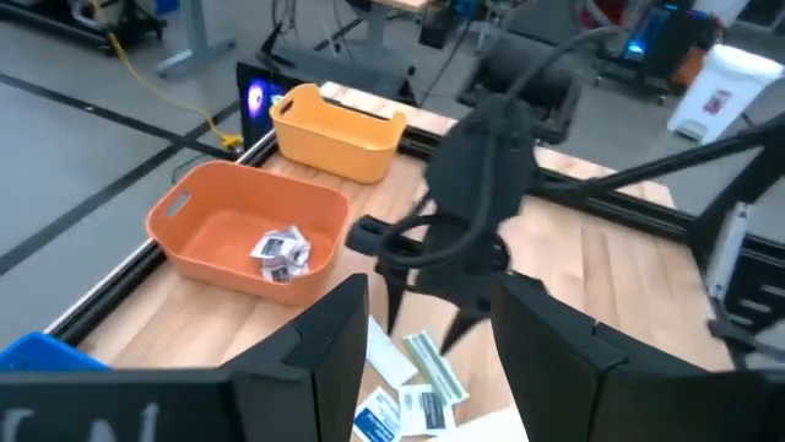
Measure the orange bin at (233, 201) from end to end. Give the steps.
Real size ≈ 21.3 cm
Opposite edges: (156, 205), (334, 253)
Apparent size = √((334 - 156)² + (253 - 205)²) = 184 px
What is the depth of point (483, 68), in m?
0.30
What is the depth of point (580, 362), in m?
0.06
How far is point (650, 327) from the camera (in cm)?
53.5
